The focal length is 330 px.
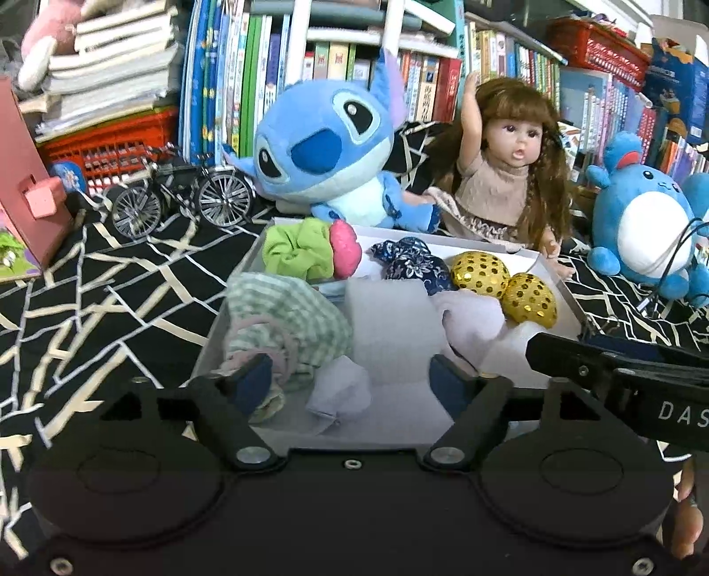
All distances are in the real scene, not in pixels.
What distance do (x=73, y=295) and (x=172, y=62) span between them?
269mm

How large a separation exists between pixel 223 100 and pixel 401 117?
0.694 feet

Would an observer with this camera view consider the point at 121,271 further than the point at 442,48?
No

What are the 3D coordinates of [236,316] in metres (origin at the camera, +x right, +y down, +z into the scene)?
(-0.066, 0.021, 0.181)

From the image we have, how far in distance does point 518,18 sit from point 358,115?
0.650 meters

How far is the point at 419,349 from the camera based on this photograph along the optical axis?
0.186m

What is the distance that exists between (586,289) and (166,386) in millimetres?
458

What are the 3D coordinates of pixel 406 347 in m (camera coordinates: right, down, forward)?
(0.031, 0.039, 0.185)

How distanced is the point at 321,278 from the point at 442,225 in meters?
0.239

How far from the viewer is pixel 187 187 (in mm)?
342

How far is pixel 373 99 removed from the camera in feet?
0.959

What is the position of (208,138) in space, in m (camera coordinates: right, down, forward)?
(-0.176, -0.171, 0.351)

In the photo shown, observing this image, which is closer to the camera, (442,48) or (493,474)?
(493,474)

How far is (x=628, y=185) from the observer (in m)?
0.348

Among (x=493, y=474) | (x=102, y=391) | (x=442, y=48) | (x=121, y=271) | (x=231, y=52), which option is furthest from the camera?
(x=442, y=48)

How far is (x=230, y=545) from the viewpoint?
0.035 meters

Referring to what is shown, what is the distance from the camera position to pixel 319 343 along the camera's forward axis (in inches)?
7.26

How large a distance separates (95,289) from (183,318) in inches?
4.45

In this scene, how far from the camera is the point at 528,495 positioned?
43 mm

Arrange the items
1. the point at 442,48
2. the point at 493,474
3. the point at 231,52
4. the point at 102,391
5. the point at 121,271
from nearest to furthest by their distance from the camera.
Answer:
the point at 493,474 < the point at 102,391 < the point at 121,271 < the point at 231,52 < the point at 442,48

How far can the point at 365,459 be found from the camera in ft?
0.195

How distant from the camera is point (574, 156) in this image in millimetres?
437
